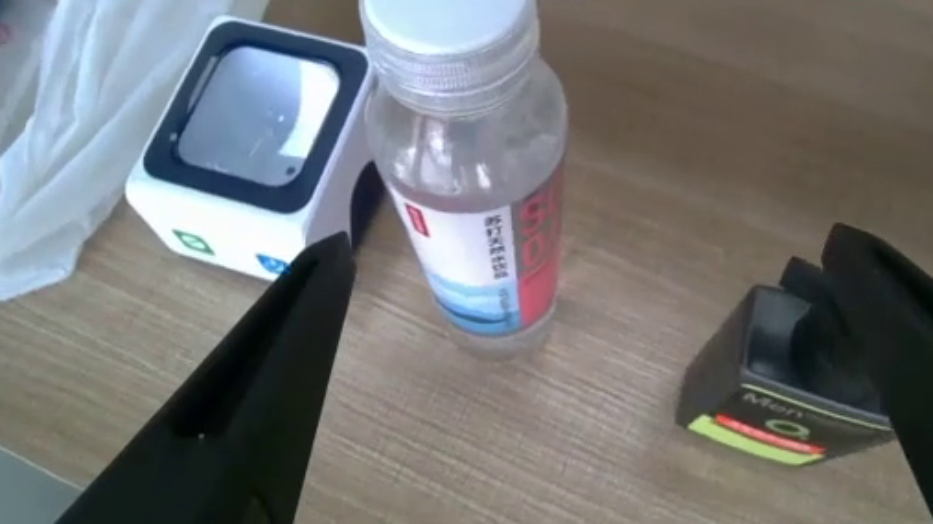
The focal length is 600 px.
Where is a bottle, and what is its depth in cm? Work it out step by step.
Location: (468, 153)
Opposite edges: (370, 148), (565, 138)
Size in pixels = √((565 - 370)² + (148 - 138)²) = 195 px
Physical size ≈ 5.3 cm
Distance = focal length · physical size / size in pixels = 600 · 5.3 / 195 = 16.3 cm
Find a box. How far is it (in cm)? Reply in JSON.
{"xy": [790, 383], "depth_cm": 19.2}
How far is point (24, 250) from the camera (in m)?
0.291
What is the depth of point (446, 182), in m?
0.157
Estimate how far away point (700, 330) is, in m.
0.300
